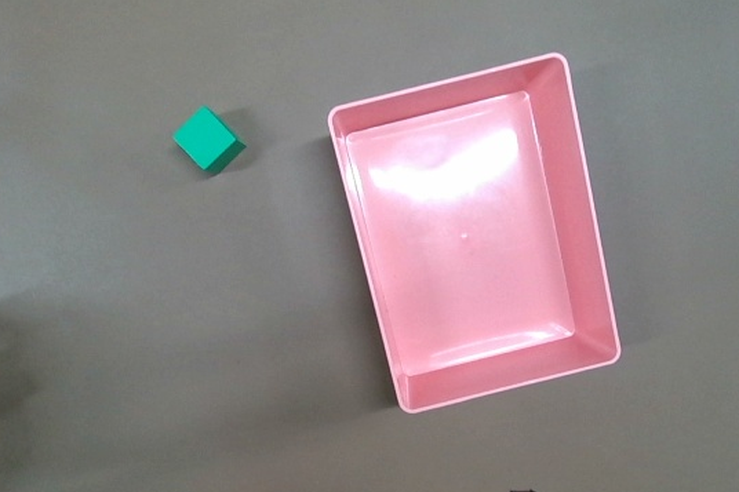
Q: Answer false or true: the green cube seen at (204, 139) would be the shorter one if set beside the bin seen at (446, 88).
A: True
Q: The left gripper takes the green cube seen at (204, 139) and the right gripper takes the bin seen at (446, 88), both held across their width. Which gripper is closed further, left arm or right arm?
A: Left arm
Q: Say someone nudges the green cube seen at (204, 139) straight away from the middle of the picture. Would it slide left or right?
A: Left
